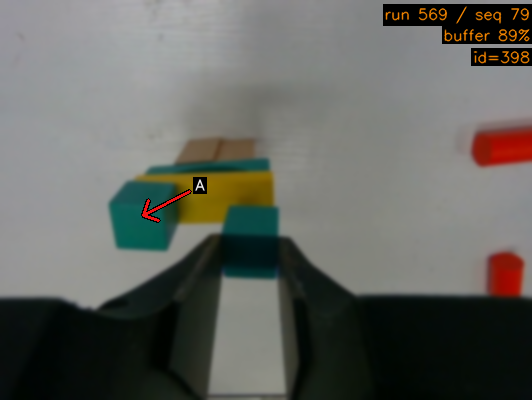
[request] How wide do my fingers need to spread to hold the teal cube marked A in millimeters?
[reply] 32 mm
